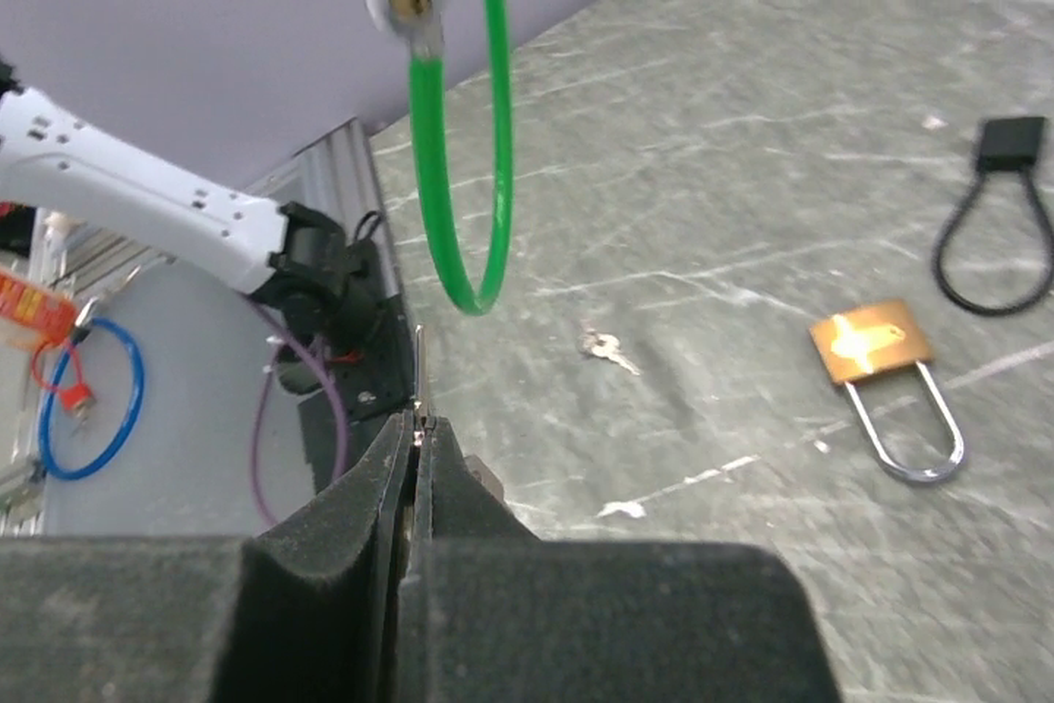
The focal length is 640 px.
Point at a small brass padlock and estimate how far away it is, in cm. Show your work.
Location: (870, 340)
Edges: (854, 310), (940, 481)
Span in pixels = sqrt((940 - 854)^2 + (481 - 310)^2) = 191 px
Actual span ≈ 11.5 cm
Distance = focal length * actual span / span in pixels = 640 * 11.5 / 191 = 38.5 cm
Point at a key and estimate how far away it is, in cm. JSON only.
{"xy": [599, 343], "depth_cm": 50.8}
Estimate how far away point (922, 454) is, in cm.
38.0
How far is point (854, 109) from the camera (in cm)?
49.1
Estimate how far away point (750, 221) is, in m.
0.49
